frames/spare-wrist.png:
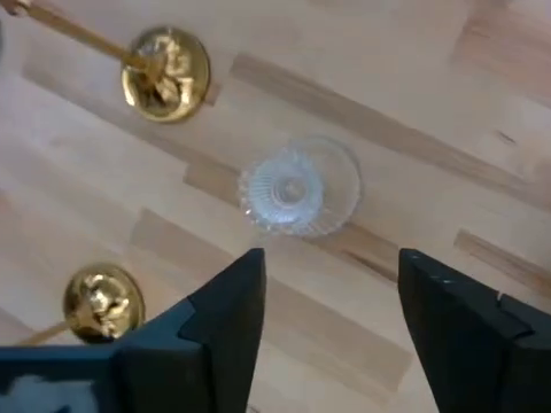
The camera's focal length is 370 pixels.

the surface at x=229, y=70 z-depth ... 25.6 centimeters
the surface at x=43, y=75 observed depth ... 29.4 centimeters
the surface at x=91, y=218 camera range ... 29.2 centimeters
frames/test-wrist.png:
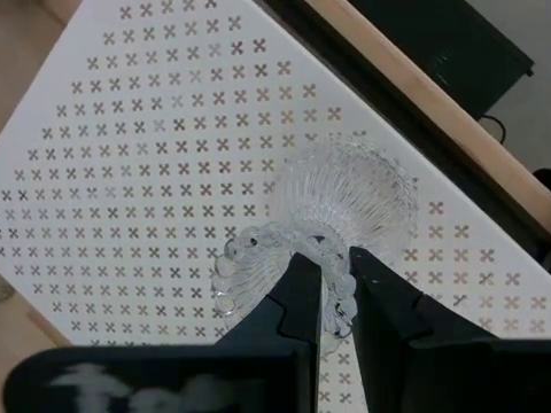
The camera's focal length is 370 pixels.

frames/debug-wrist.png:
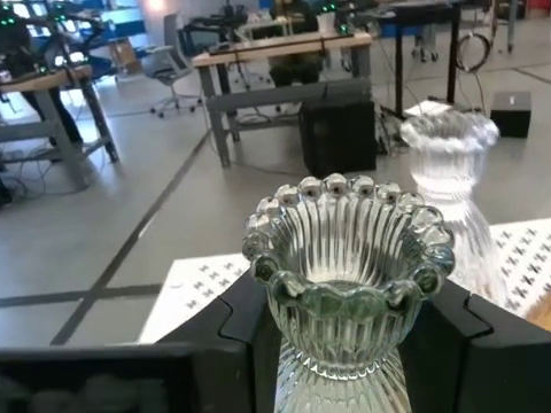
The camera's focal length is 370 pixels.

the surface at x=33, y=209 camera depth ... 282.6 centimeters
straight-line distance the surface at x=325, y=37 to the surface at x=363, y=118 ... 65.5 centimeters
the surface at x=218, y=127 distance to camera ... 287.6 centimeters
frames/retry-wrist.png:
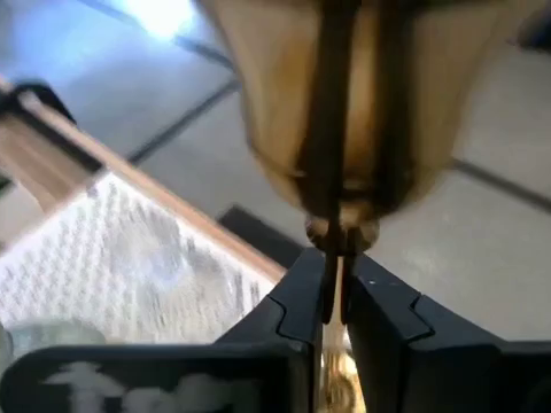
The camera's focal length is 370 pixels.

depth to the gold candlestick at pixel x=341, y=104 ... 6.4 centimeters
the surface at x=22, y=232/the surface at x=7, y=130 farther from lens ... the surface at x=7, y=130
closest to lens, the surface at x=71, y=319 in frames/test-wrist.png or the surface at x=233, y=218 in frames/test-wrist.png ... the surface at x=233, y=218 in frames/test-wrist.png
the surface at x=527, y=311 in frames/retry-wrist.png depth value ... 116.6 centimeters
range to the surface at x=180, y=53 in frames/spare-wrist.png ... 25.6 centimeters
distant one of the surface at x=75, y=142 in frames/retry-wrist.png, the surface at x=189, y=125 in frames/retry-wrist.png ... the surface at x=189, y=125 in frames/retry-wrist.png
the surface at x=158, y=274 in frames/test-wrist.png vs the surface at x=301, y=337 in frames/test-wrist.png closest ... the surface at x=301, y=337 in frames/test-wrist.png
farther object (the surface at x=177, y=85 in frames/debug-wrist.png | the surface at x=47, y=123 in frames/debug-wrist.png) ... the surface at x=177, y=85 in frames/debug-wrist.png
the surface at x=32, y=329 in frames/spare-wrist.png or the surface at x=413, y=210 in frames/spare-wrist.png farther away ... the surface at x=32, y=329 in frames/spare-wrist.png
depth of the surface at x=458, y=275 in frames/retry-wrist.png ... 126.3 centimeters
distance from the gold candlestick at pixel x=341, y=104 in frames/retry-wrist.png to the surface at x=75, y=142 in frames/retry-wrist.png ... 57.7 centimeters
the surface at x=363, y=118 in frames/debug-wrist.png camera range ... 237.9 centimeters
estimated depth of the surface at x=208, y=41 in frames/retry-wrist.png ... 224.0 centimeters
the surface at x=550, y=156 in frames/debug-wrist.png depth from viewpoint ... 228.9 centimeters
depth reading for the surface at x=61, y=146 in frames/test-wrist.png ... 20.1 centimeters
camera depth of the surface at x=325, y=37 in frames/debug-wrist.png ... 253.1 centimeters
